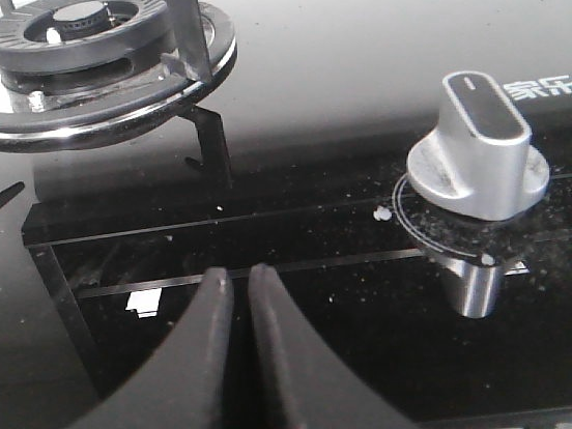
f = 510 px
From the camera, how far is the silver knob at (x=476, y=167)? Roughly is fine.
152 mm
Which way should you move, and how far in each direction, so you point directly at the silver knob at (x=476, y=167)? Roughly is fine.
71 mm right; 16 mm up
